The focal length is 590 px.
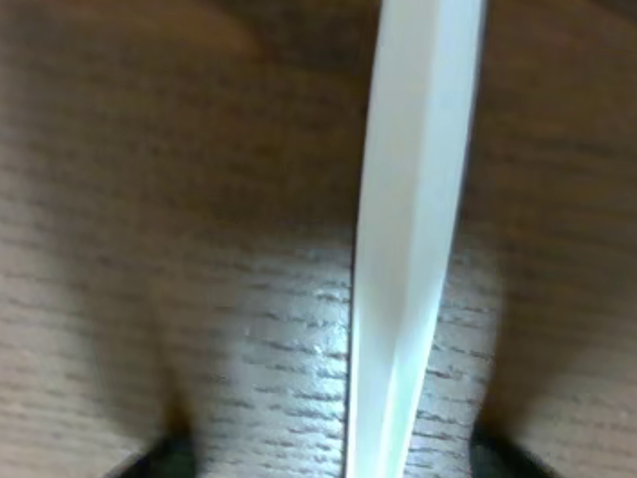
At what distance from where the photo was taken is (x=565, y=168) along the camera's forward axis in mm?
70

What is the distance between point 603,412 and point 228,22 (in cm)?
7.7

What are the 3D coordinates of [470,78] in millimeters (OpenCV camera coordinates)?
(17, -18, 65)

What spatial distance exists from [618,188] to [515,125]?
1.6 centimetres

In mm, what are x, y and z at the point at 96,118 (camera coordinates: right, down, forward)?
(-26, -14, 68)

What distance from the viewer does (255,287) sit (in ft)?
0.258

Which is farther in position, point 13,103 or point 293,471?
point 293,471

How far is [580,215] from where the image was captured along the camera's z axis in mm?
73

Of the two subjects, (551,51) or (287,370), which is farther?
(287,370)

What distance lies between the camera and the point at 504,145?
0.226 feet

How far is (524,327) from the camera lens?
8.1 cm

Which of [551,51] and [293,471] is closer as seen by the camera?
[551,51]

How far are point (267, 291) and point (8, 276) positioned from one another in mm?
35

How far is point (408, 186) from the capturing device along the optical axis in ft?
0.231

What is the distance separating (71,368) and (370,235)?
4.9cm

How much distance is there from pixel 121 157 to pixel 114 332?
0.026m

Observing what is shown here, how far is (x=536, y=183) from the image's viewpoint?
7.1 centimetres

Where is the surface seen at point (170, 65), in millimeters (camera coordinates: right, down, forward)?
(-16, -19, 65)

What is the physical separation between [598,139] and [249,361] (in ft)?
0.178

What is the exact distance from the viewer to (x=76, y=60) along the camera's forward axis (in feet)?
0.214

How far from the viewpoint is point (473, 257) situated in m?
0.076
